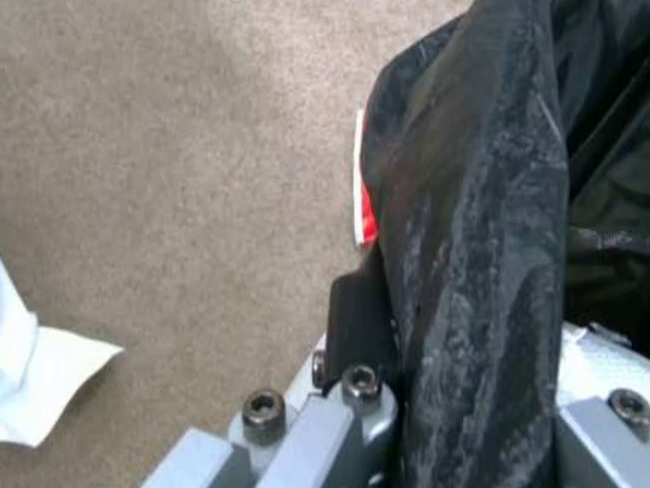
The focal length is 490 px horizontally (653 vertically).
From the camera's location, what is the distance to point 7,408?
347mm

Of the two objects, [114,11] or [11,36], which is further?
[114,11]

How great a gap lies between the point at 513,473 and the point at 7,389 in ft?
1.241

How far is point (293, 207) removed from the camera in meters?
0.569

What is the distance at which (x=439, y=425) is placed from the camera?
7.8 centimetres

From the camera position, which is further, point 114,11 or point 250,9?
point 250,9

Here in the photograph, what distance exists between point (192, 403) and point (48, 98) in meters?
0.276

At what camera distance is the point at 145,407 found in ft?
1.359

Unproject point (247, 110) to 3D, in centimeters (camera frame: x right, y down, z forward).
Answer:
(-9.2, -12.0, 60.8)

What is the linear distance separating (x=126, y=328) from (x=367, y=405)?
1.293 ft

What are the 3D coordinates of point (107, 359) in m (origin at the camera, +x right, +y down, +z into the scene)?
(-0.168, 0.068, 0.393)

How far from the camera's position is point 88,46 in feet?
1.839

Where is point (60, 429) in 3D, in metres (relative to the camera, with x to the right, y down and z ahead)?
(-0.200, 0.106, 0.386)

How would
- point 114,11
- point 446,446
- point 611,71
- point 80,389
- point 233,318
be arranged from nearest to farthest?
point 446,446
point 611,71
point 80,389
point 233,318
point 114,11

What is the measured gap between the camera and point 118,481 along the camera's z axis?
383 millimetres

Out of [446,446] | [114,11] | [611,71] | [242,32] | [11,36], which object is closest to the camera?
[446,446]

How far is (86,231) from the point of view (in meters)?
0.465

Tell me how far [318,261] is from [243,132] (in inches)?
5.89

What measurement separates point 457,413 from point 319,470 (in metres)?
0.024

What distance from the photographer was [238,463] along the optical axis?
3.16 inches

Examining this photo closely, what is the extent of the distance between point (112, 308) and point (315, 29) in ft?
1.432

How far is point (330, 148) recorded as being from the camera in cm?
63.3

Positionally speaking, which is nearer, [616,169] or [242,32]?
[616,169]
